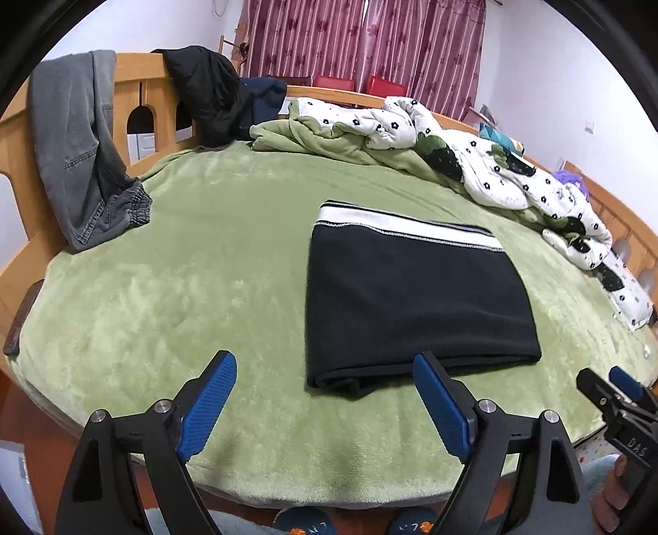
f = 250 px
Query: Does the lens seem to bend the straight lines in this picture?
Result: Yes, the wide-angle lens makes the bed's edges look strongly curved.
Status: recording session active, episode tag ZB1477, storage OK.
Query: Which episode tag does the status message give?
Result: The episode tag is ZB1477.
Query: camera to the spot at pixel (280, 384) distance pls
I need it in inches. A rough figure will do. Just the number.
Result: 8
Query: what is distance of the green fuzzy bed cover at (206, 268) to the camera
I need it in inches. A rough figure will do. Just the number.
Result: 12
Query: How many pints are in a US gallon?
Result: Eight pints
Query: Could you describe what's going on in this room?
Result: A wooden bed with a fuzzy green cover has a folded black cloth with a white stripe lying on it. Clothes hang over the wooden rail on the left, a patterned blanket is bunched up at the back, and reddish curtains hang behind. Two black grippers with blue pads reach in from the bottom, and part of a hand shows at the lower right.
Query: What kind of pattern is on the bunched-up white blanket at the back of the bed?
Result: Small dark marks and larger black and green patches
